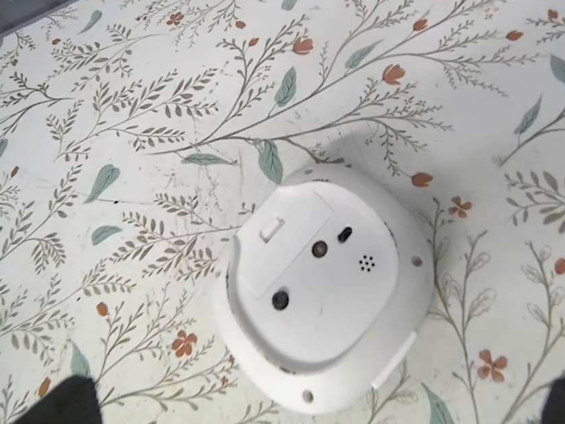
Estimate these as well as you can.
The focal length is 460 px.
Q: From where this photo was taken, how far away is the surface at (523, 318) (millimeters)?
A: 224 millimeters
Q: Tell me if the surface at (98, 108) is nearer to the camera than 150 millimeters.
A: no
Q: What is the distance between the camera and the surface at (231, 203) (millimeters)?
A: 304 millimeters
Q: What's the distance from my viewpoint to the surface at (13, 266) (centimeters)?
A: 34.9 centimeters
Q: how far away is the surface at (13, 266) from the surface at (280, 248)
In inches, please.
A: 8.6 inches
